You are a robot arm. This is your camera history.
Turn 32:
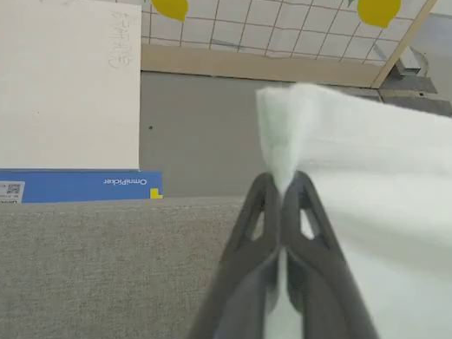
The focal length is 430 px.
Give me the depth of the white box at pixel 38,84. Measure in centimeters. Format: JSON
{"value_cm": 54.2}
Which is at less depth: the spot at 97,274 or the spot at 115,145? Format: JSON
{"value": "spot at 97,274"}
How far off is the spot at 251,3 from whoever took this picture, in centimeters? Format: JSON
{"value_cm": 66.0}
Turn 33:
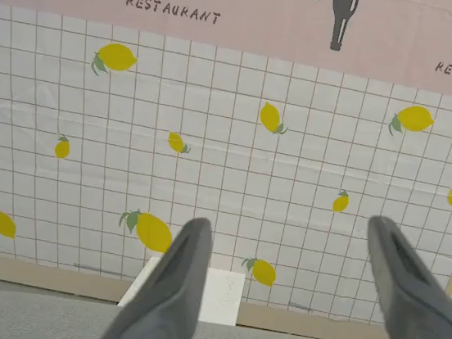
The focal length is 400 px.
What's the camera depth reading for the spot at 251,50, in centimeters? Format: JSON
{"value_cm": 78.7}
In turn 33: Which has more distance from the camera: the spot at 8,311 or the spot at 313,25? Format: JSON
{"value": "spot at 313,25"}
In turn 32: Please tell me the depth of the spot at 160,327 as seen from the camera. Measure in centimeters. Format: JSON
{"value_cm": 21.2}
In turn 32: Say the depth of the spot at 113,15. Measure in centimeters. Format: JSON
{"value_cm": 62.6}
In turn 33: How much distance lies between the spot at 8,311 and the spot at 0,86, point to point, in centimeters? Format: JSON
{"value_cm": 61.0}
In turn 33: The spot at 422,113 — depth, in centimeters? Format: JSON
{"value_cm": 77.2}
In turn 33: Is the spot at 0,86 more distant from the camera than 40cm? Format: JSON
{"value": true}
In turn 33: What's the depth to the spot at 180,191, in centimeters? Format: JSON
{"value_cm": 88.4}
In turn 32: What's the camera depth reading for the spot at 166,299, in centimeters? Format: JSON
{"value_cm": 22.2}
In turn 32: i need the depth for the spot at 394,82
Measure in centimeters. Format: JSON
{"value_cm": 87.7}
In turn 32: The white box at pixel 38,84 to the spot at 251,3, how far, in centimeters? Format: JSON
{"value_cm": 33.3}
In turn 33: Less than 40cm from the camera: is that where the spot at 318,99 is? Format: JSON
{"value": false}
